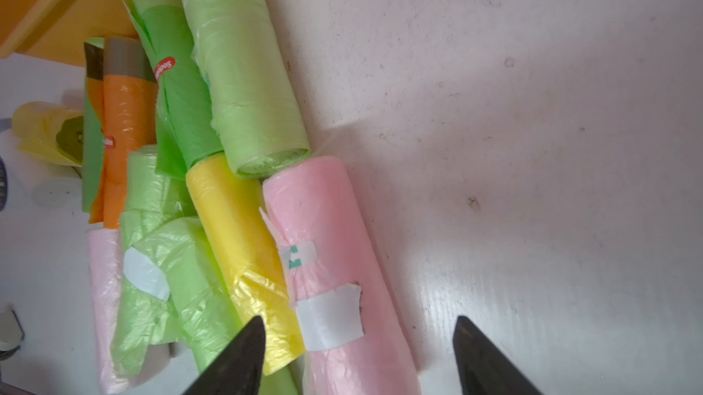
[request] In a mirror-image copy of this photo, is the yellow roll @ (x=228, y=197) to the left or right of the pink roll @ (x=361, y=373)?
[reply] right
[request] Counting pixel columns from the left edge, does the yellow roll @ (x=228, y=197) sit in a higher-numbered column than the pink roll @ (x=361, y=373)?
[reply] no
